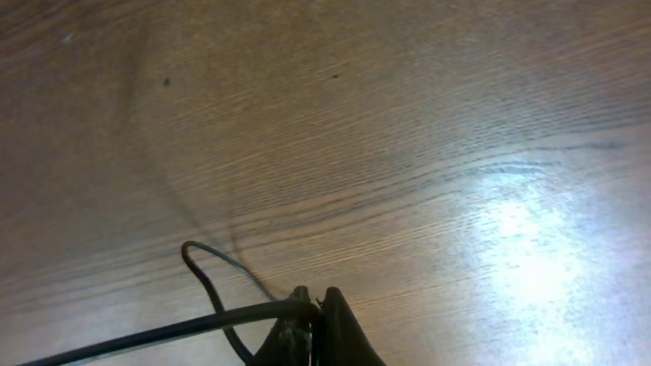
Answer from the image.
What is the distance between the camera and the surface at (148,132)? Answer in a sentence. The distance between the lens and the surface at (148,132) is 0.209 m.
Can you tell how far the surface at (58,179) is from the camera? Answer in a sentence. In camera coordinates, the surface at (58,179) has a depth of 0.226 m.
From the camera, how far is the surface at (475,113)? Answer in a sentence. The z-distance from the camera to the surface at (475,113) is 0.196 m.
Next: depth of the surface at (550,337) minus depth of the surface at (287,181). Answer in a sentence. In this image, the surface at (550,337) is behind the surface at (287,181) by roughly 0.048 m.
